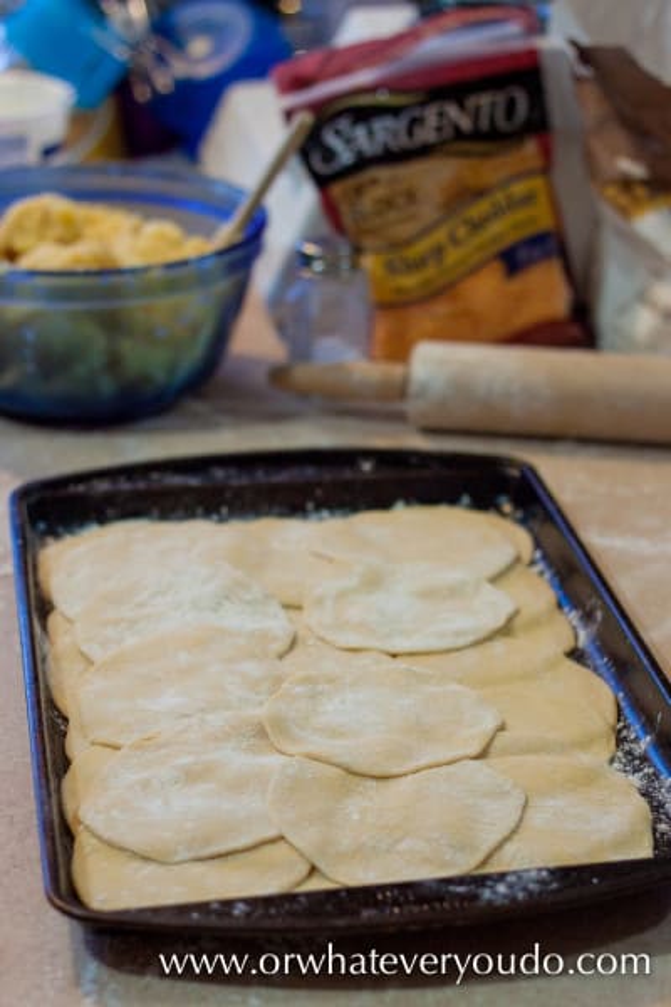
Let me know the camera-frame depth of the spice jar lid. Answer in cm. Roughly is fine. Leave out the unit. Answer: 127
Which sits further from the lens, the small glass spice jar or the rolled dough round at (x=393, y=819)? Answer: small glass spice jar
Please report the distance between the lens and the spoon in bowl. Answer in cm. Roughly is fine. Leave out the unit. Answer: 122
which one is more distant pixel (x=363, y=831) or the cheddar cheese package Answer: cheddar cheese package
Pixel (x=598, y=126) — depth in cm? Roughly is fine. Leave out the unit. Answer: 129
